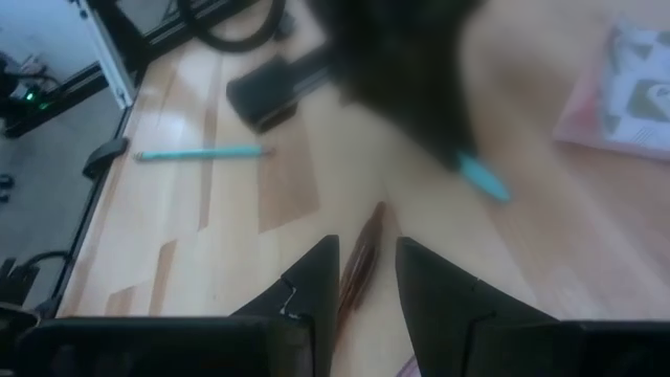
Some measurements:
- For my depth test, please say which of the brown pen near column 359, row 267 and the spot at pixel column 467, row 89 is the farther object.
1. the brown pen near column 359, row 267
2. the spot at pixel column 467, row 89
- 2
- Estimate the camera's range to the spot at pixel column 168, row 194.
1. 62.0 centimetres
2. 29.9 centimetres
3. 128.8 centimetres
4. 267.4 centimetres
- 2
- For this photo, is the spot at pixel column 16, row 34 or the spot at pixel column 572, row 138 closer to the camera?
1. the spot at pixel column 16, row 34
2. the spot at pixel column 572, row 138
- 2
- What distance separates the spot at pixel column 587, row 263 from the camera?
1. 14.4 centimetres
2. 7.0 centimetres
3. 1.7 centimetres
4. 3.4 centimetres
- 1
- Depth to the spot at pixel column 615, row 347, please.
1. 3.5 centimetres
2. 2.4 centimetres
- 1
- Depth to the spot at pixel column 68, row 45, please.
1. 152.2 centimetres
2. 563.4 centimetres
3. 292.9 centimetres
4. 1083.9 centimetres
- 3
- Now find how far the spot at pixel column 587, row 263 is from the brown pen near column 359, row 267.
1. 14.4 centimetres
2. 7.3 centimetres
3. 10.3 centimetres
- 3
